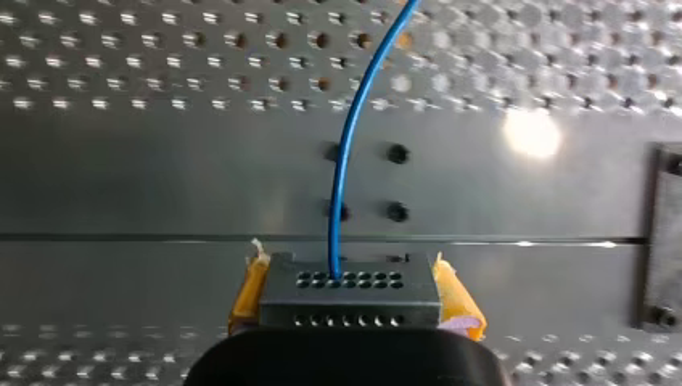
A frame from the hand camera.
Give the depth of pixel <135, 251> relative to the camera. It's 26.0 centimetres away.
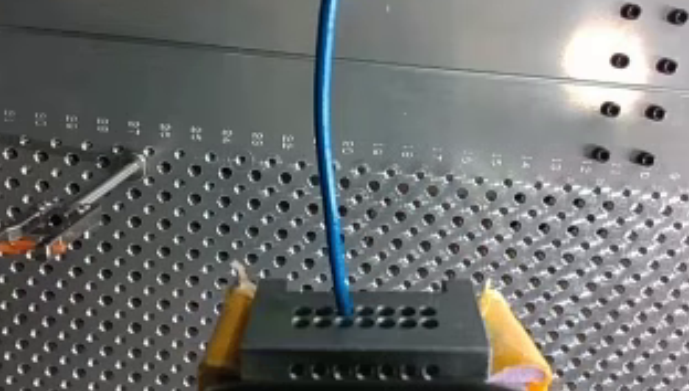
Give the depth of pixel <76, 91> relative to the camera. It's 43.2 centimetres away.
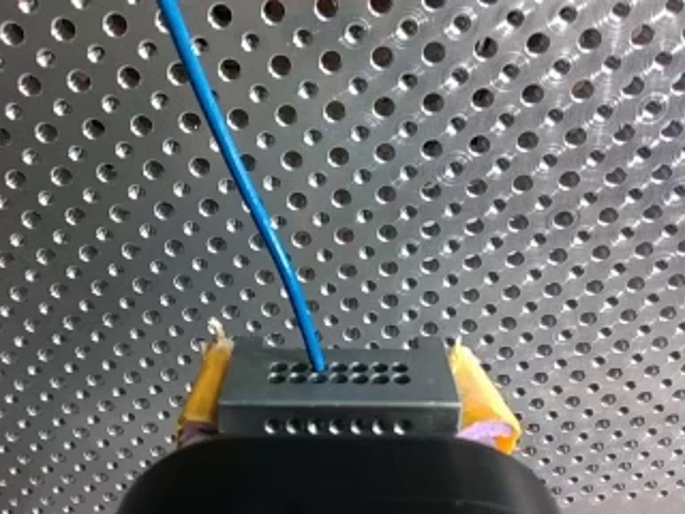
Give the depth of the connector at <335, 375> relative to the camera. It's 11.0 centimetres away.
